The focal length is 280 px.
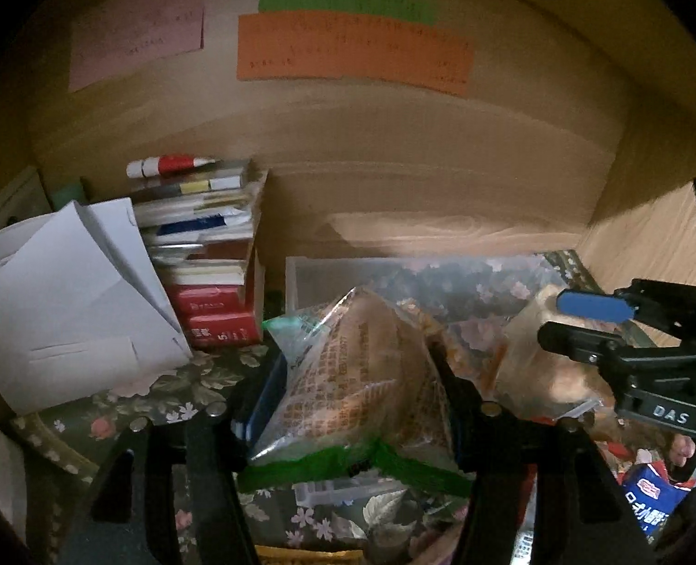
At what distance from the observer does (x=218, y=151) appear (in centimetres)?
20.9

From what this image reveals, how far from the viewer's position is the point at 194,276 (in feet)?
0.577

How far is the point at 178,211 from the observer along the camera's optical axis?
0.150 metres

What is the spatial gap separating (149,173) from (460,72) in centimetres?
28.8

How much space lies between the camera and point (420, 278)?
295 millimetres

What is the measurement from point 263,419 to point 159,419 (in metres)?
0.132

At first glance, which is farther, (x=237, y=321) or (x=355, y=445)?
(x=237, y=321)

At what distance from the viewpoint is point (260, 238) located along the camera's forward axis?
279mm

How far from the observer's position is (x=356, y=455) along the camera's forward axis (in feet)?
0.214

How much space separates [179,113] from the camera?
0.175 meters

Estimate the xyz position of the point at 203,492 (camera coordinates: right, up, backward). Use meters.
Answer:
(-0.030, -0.043, -0.040)

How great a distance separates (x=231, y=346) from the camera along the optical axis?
0.703 feet

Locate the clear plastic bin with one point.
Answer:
(310, 275)

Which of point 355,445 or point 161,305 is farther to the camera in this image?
point 161,305

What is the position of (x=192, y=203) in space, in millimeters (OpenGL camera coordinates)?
(-99, 50, -157)

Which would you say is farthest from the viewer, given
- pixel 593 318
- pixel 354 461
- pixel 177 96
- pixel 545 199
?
pixel 545 199

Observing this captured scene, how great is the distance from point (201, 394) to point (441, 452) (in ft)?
0.524

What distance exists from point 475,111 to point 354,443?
28.7 centimetres

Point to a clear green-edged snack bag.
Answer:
(356, 376)

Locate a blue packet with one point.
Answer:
[651, 496]
